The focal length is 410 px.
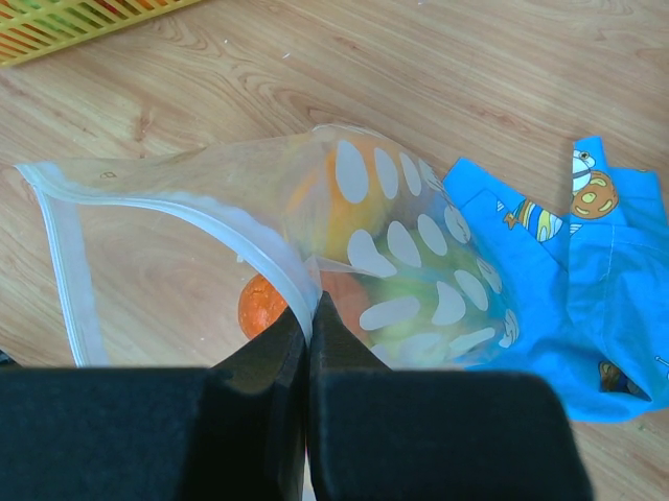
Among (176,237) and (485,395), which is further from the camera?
(176,237)

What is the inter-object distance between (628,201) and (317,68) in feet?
0.91

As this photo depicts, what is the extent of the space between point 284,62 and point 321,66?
3.5 centimetres

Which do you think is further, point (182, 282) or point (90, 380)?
point (182, 282)

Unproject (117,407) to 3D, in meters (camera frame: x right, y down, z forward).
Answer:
(-0.017, 0.012, 0.031)

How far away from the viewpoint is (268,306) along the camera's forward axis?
230 millimetres

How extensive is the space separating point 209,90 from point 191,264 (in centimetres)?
16.9

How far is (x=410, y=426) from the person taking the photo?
0.03m

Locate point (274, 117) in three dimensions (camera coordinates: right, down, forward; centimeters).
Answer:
(-5.3, -12.1, 37.5)

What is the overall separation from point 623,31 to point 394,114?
0.614 feet

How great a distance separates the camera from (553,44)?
32.8 centimetres

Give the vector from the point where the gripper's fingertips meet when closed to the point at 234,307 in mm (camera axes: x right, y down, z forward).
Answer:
(-83, 36, 229)

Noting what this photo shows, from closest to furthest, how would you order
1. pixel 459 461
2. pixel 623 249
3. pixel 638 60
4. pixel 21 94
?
pixel 459 461
pixel 623 249
pixel 638 60
pixel 21 94

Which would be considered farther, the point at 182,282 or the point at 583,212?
the point at 182,282

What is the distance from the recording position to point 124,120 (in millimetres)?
407

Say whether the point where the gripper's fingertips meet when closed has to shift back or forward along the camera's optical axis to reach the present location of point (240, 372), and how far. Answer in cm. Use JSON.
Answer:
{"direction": "back", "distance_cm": 7.3}

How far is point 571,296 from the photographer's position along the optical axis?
0.937 ft

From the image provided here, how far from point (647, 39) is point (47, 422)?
428 mm

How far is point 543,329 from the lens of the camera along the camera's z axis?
31.7 centimetres

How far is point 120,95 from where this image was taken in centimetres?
40.9

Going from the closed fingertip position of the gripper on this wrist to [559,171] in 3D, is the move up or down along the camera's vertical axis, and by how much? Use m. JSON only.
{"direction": "up", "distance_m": 0.081}

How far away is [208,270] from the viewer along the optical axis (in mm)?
384

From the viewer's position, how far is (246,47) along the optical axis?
0.38 metres

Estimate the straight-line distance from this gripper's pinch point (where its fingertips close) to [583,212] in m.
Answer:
0.24

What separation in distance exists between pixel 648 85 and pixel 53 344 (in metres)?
0.59

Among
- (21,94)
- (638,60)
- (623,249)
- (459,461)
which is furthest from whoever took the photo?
(21,94)

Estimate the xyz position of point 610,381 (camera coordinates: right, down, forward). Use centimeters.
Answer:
(18.4, 8.8, 26.4)
